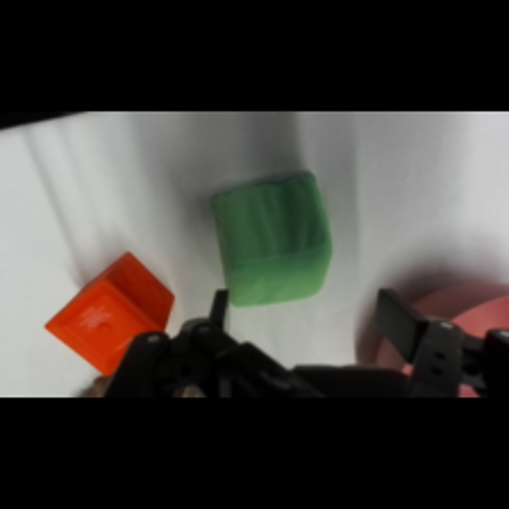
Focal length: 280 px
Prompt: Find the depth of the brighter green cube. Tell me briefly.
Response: The camera is 18.7 cm from the brighter green cube.

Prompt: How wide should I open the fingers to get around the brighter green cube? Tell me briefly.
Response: Around 7.5 cm across.

